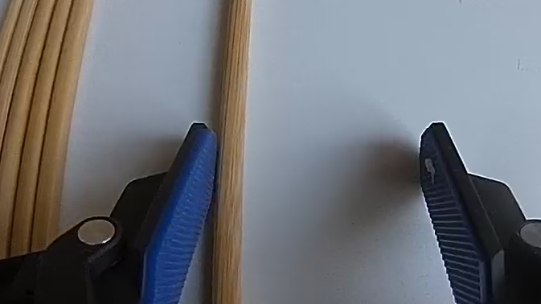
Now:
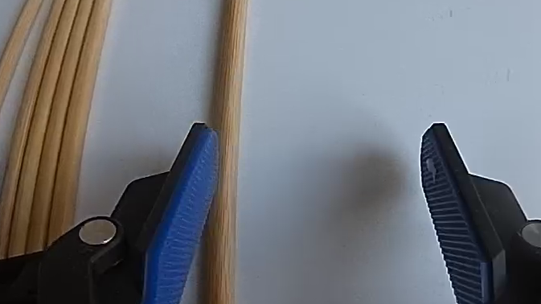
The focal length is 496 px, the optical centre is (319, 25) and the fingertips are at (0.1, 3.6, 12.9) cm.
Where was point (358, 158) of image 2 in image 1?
[363, 153]
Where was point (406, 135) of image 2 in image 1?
[410, 130]
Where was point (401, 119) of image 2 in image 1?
[406, 112]
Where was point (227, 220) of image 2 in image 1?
[232, 216]
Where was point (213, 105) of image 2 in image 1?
[213, 99]
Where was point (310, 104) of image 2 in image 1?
[316, 96]
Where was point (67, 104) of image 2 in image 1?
[50, 90]
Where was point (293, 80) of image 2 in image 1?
[298, 71]
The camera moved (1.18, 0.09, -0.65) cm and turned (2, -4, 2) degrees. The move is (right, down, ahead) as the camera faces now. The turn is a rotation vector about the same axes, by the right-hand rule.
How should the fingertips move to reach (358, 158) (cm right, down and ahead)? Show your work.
Match in image 1: (363, 153)
Lens distortion: small
Without the rotation = (363, 153) rotated by (-2, 4, -2) degrees = (404, 171)
Disparity in x = 404 - 358 = 46 px
Pixels from centre = 404 - 319 = 85 px
Depth = (focal length × move right - pixels from centre × move ahead) / disparity = (496 × 1.18 - 85 × (-0.65)) / 46 = (585.28 - (-55.25)) / 46 = 640.53 / 46 = 13.9 cm
Right of the camera = (x - centre x) × depth / focal length = (358 - 319) × 13.9 / 496 = 1.1 cm
Down from the camera = (y - centre y) × depth / focal length = (158 - 25) × 13.9 / 496 = 3.7 cm
Offset = (right, down, depth) - fingertips = (1.1, 3.7, 13.9) - (0.1, 3.6, 12.9) = (1.0, 0.1, 1.0) cm
Between the fingers? maybe
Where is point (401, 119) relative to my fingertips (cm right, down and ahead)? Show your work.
Match in image 1: (406, 112)
Lens distortion: small
Without the rotation = (406, 112) rotated by (-2, 4, -2) degrees = (446, 128)
Disparity in x = 446 - 401 = 45 px
Pixels from centre = 446 - 319 = 127 px
Depth = (focal length × move right - pixels from centre × move ahead) / disparity = (496 × 1.18 - 127 × (-0.65)) / 45 = (585.28 - (-82.55)) / 45 = 667.83 / 45 = 14.8 cm
Right of the camera = (x - centre x) × depth / focal length = (401 - 319) × 14.8 / 496 = 2.4 cm
Down from the camera = (y - centre y) × depth / focal length = (119 - 25) × 14.8 / 496 = 2.8 cm
Offset = (right, down, depth) - fingertips = (2.4, 2.8, 14.8) - (0.1, 3.6, 12.9) = (2.3, -0.8, 1.9) cm
Between the fingers? no
